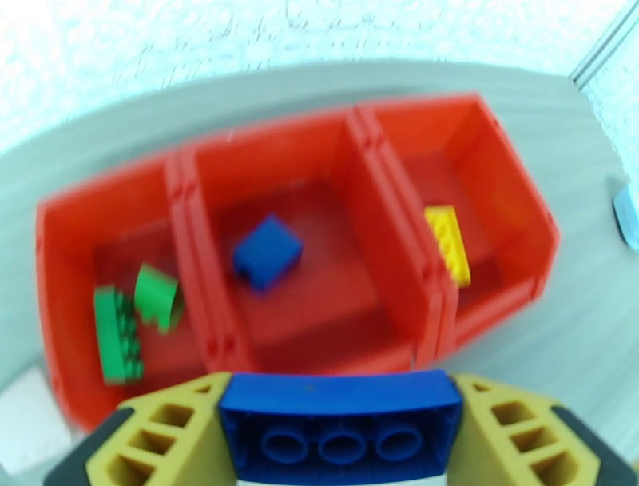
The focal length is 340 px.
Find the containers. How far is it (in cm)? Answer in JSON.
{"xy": [363, 152], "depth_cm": 20.5}
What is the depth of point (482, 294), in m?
0.27
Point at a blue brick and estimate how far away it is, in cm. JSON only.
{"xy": [343, 424], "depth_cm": 7.7}
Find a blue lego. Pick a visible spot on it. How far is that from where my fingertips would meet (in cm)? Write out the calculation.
Where the fingertips would meet: at (343, 396), depth ≈ 9.0 cm
Blue lego: at (267, 252), depth ≈ 21.8 cm
Ahead = object depth - fingertip depth = 21.8 - 9.0 = 12.8 cm
Right of the fingertips ≈ -4.7 cm
Down from the fingertips ≈ -3.6 cm
Distance = sqrt(ahead^2 + right^2 + down^2) = sqrt(12.8^2 + (-4.7)^2 + (-3.6)^2) = 14.1 cm
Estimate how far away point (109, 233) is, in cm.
22.0
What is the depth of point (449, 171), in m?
0.30
